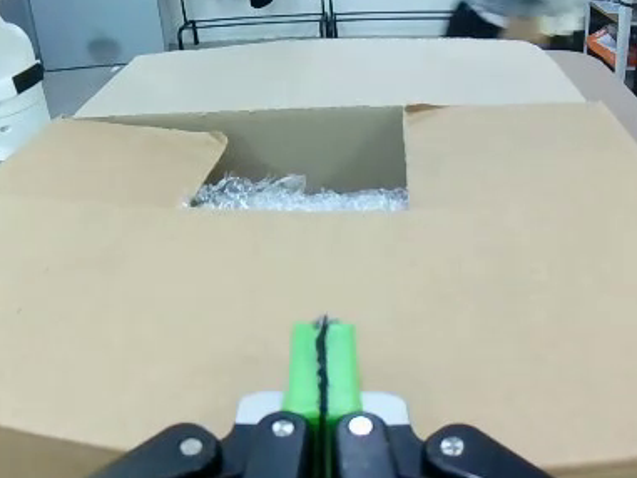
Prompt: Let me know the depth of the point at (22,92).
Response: 659 millimetres

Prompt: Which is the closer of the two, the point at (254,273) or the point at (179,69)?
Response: the point at (254,273)

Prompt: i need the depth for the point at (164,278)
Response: 206 millimetres

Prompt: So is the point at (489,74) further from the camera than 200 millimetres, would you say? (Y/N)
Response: Y

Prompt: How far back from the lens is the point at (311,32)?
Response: 3964 millimetres

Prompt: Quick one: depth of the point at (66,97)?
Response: 3340 millimetres

